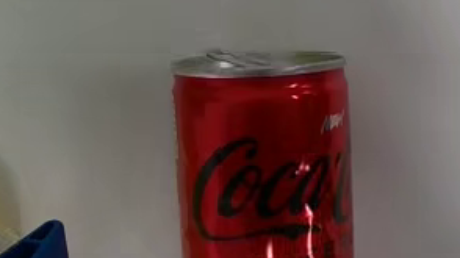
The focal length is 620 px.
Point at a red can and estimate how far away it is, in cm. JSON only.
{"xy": [263, 166], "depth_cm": 16.3}
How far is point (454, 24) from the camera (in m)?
0.21
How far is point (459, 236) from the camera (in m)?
0.22
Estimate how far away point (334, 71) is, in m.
0.17
